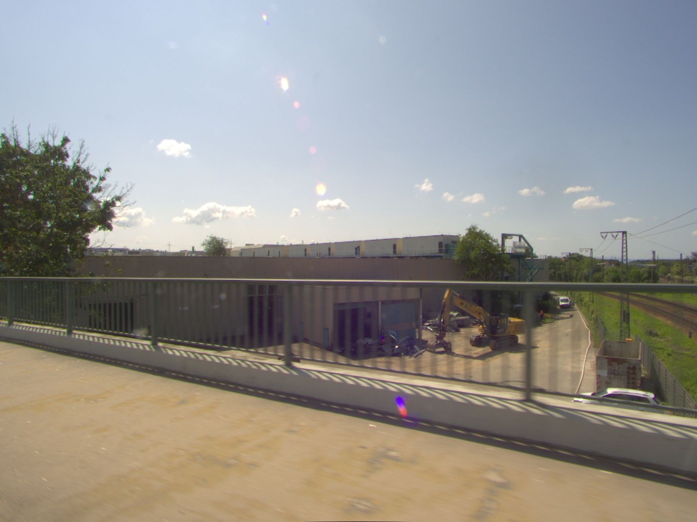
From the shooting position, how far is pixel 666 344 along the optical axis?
48331 millimetres

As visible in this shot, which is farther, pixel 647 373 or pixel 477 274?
pixel 477 274

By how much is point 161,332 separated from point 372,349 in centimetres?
3692

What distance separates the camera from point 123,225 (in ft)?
64.1

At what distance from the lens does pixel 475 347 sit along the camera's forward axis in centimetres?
4522

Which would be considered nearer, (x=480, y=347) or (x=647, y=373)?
(x=647, y=373)

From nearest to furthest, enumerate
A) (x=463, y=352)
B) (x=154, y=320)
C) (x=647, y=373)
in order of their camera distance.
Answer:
(x=154, y=320)
(x=647, y=373)
(x=463, y=352)

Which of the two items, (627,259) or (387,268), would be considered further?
(387,268)

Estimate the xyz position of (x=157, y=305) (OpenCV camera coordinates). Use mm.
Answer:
(-2659, 594, 6007)

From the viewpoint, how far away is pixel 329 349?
42338 mm

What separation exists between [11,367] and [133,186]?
15.6m

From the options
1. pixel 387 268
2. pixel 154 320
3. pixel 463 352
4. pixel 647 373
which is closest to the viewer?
pixel 154 320

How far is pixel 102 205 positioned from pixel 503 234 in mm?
66903

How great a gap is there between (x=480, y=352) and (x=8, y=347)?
41.4m

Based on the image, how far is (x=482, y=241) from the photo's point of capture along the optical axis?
219 ft

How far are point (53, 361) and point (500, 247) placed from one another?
70395 millimetres

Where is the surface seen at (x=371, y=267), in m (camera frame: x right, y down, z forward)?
(3.34, 0.86, 60.21)

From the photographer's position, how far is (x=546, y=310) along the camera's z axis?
73.5 metres

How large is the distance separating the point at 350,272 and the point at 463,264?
74.0ft

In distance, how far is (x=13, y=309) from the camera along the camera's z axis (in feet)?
28.8

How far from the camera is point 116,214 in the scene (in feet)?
62.1

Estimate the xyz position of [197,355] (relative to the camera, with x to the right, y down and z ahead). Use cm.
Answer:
(-1408, 846, 3996)

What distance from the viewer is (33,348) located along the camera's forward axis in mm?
7165
